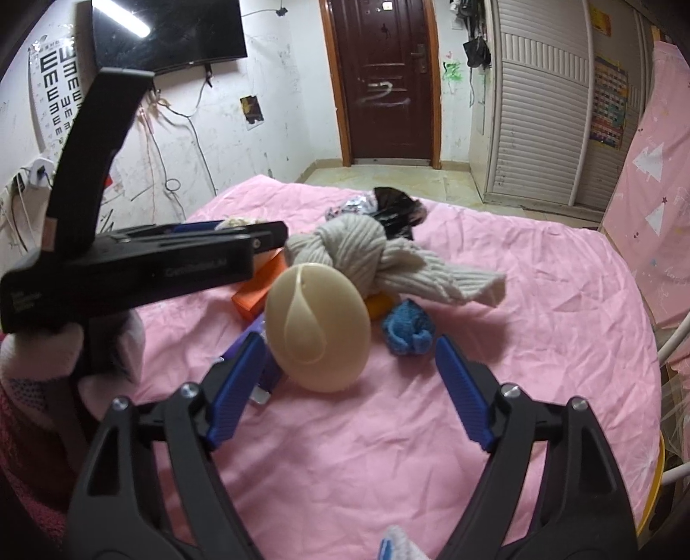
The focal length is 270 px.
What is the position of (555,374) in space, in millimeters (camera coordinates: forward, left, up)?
(128, -137, -69)

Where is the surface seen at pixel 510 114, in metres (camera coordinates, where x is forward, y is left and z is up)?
(1.202, -0.995, 0.967)

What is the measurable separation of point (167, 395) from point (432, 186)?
207.9cm

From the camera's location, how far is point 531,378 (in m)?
0.131

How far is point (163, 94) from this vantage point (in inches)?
28.48

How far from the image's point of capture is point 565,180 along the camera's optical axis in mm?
1342

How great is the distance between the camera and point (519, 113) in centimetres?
117.5

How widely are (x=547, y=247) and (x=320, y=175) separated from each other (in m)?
2.295

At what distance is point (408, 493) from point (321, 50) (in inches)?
98.17

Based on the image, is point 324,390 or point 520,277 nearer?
point 324,390

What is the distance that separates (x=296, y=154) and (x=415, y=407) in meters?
2.230

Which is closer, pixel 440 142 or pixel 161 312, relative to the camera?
pixel 161 312

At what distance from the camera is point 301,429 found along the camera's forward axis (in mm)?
130

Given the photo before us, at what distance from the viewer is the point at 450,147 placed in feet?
6.661

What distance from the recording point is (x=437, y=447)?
0.374 ft

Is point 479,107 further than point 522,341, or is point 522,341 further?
point 479,107

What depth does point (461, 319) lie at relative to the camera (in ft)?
0.576

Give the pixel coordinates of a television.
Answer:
[172, 34]
